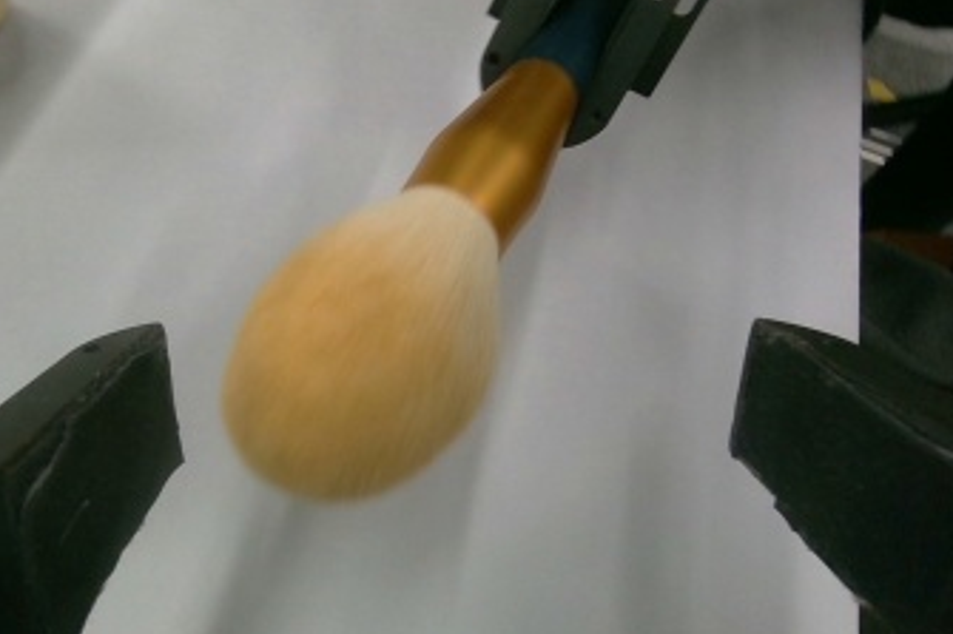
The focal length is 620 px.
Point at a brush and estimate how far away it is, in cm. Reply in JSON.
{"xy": [359, 368], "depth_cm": 9.4}
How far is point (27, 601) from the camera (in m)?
0.060
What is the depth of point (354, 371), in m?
0.094
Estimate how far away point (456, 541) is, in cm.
15.7
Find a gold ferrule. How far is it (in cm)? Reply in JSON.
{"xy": [490, 157], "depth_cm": 10.2}
